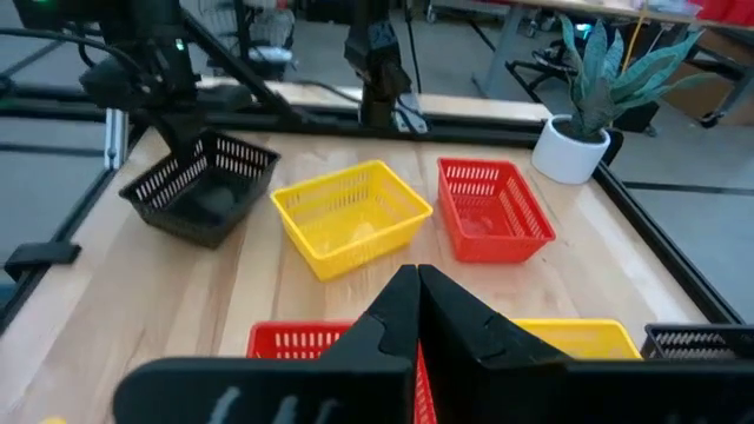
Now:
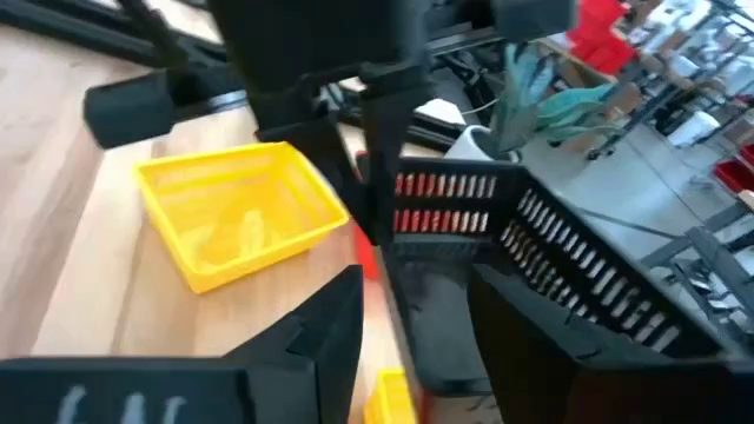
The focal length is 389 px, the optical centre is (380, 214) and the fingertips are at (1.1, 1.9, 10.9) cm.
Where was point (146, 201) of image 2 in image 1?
[282, 217]
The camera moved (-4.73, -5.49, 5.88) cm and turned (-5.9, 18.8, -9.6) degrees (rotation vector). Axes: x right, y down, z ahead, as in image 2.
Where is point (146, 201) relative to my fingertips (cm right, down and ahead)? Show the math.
Same point in image 1: (282, 217)
Lens distortion: small
With the camera's turn undone = (282, 217) rotated by (5.9, -18.8, 9.6) degrees = (132, 143)
Shift in y = 143 - 201 = -58 px
Pixels from centre = 143 - 214 = -71 px
Depth = (focal length * move down - pixels from centre * move ahead) / shift = (389 * (-5.49) - (-71) * 5.88) / (-58) = (-2135.61 - (-417.48)) / (-58) = -1718.13 / (-58) = 29.6 cm
Right of the camera ≈ -18.0 cm
Down from the camera ≈ -1.0 cm
Offset = (right, down, depth) - fingertips = (-18.0, -1.0, 29.6) - (1.1, 1.9, 10.9) = (-19.1, -2.9, 18.7) cm
Between the fingers? no
